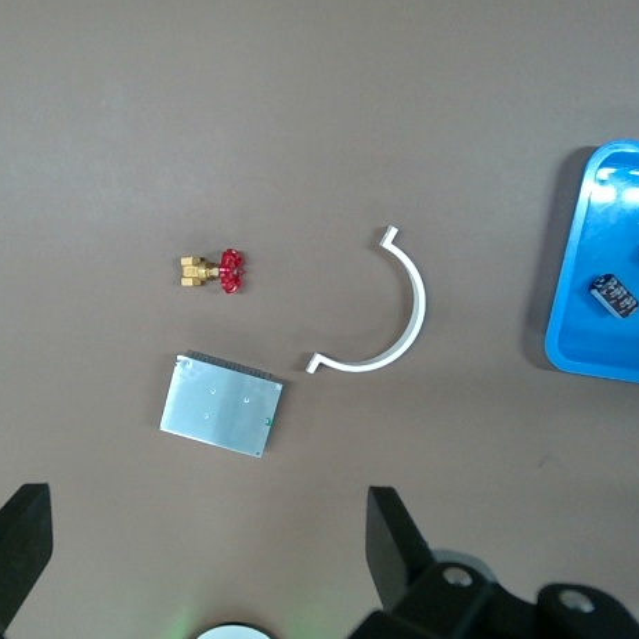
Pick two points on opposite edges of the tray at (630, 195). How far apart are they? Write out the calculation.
Physical size ~ 26.6 cm
Opposite edges: (612, 143), (612, 378)
Apparent size = 378 - 143 = 235 px
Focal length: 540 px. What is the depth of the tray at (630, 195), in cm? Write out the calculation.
Depth = focal length * physical size / apparent size = 540 * 26.6 / 235 = 61.1 cm
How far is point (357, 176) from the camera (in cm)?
63.1
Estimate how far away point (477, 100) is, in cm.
60.9
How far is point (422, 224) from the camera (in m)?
0.634
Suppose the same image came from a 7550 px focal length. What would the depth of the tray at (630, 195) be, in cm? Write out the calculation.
Depth = focal length * physical size / apparent size = 7550 * 26.6 / 235 = 854.6 cm
